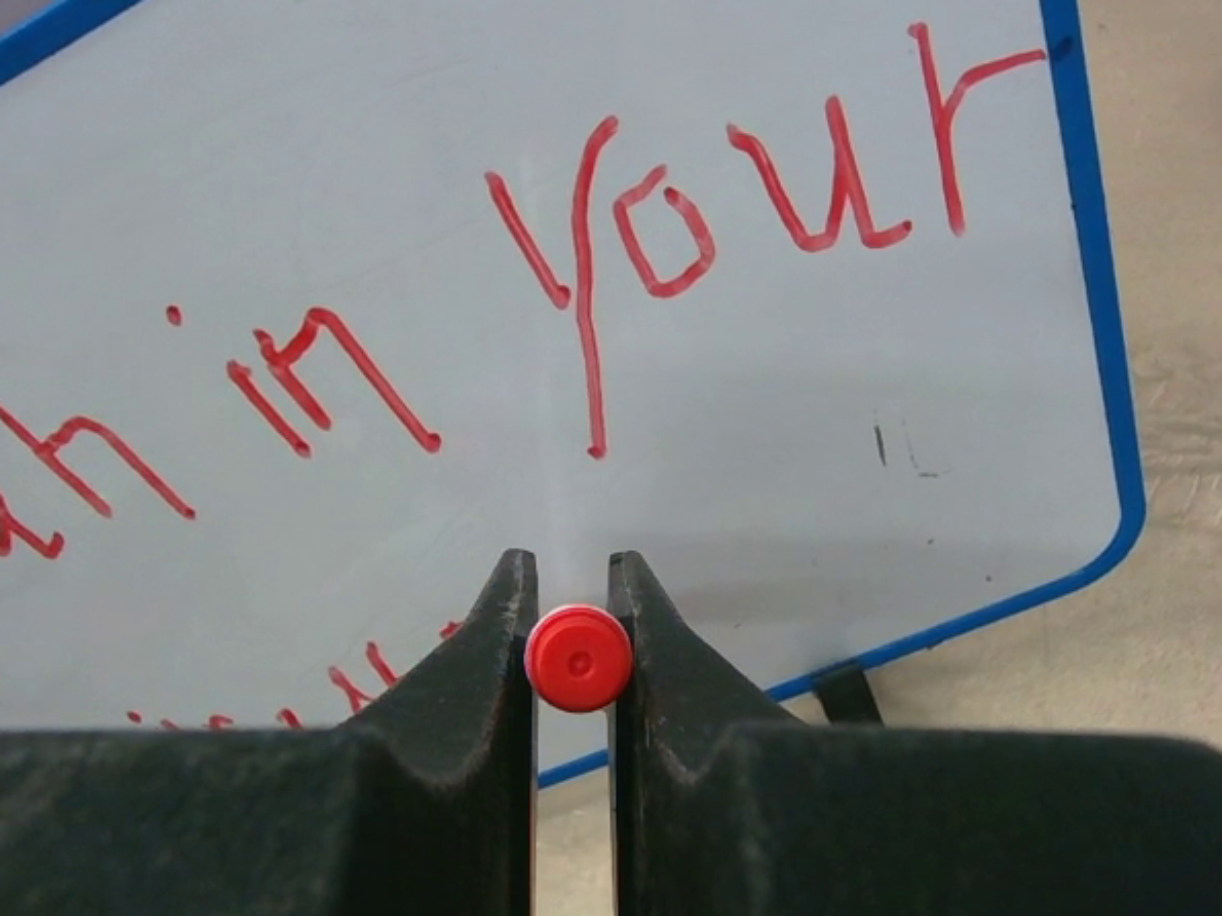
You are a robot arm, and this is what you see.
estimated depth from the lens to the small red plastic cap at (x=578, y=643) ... 9.3 centimetres.
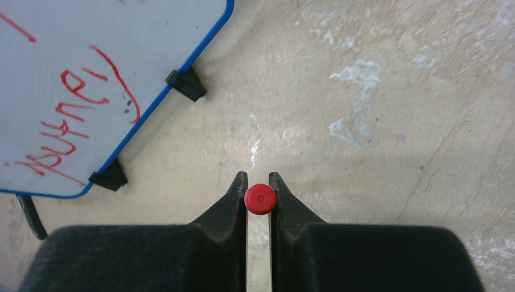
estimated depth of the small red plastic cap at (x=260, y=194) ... 8.8 centimetres.
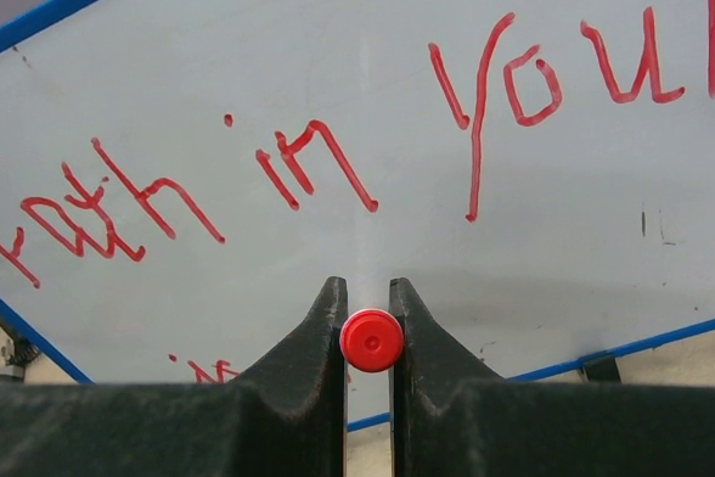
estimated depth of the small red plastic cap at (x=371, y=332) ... 9.4 centimetres.
